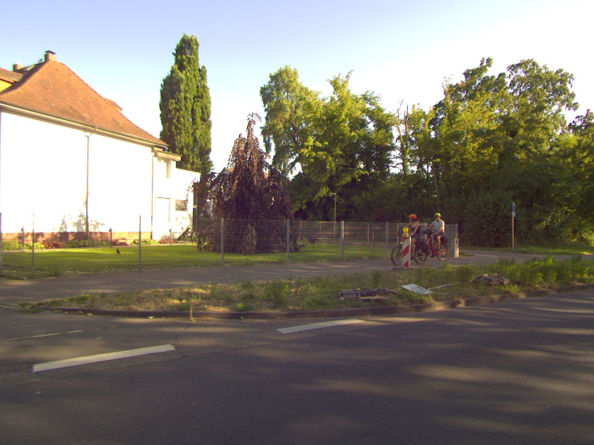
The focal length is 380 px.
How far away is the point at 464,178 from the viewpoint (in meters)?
36.5

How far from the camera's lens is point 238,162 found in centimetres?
1916

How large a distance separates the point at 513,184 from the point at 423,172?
1108 centimetres

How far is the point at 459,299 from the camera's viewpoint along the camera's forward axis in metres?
7.77

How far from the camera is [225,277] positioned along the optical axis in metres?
9.23

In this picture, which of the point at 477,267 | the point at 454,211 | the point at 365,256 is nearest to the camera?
the point at 477,267

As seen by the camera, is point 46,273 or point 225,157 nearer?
point 46,273

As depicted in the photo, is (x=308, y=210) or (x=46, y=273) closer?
(x=46, y=273)

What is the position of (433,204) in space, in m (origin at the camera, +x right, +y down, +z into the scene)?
(12.11, -1.57, 34.35)

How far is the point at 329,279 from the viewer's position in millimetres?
8758

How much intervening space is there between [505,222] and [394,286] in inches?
933

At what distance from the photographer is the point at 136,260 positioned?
11.9 meters

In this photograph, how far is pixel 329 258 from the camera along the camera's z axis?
1404cm

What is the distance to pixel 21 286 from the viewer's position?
764 centimetres

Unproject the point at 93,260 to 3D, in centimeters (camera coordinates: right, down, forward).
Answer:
(-630, 111, 1139)

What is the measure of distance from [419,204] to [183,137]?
26530mm

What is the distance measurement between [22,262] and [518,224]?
99.5 feet

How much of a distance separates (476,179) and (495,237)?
955cm

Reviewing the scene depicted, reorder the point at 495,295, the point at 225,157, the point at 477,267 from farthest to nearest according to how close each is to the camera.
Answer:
1. the point at 225,157
2. the point at 477,267
3. the point at 495,295

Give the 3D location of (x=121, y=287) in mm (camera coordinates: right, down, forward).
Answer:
(-3589, 1277, 7574)

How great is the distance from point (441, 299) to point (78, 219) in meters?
21.7

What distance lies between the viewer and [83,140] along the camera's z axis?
22281mm

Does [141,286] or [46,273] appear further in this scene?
[46,273]
